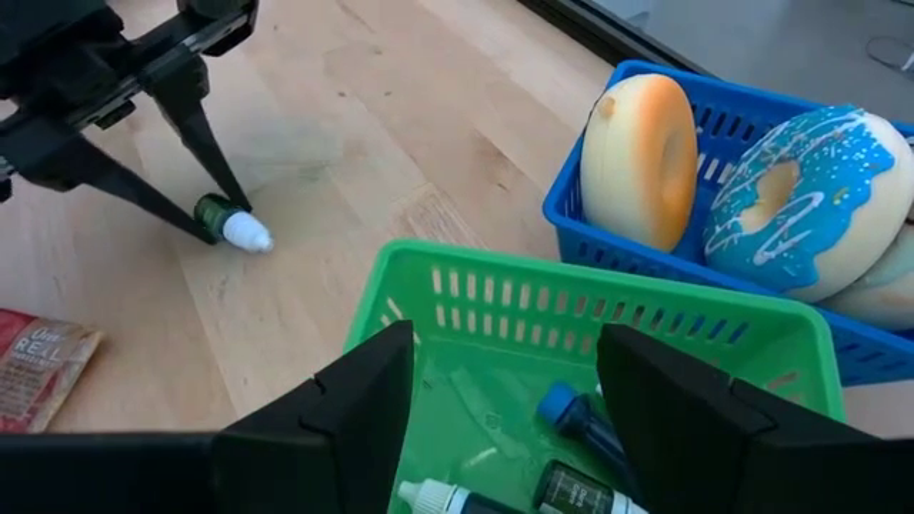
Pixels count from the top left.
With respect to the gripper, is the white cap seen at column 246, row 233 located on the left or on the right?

left

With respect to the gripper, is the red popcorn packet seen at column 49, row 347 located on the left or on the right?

left

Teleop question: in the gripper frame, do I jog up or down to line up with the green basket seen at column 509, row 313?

down

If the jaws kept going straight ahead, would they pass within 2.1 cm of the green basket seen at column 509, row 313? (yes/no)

No.

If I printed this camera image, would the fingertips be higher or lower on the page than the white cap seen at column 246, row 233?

Lower.

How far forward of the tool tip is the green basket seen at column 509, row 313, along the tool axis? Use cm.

7.2

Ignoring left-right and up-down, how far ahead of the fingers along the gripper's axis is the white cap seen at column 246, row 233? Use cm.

13.0

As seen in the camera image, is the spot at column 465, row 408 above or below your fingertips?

Below.

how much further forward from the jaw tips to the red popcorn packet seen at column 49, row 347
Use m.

0.085

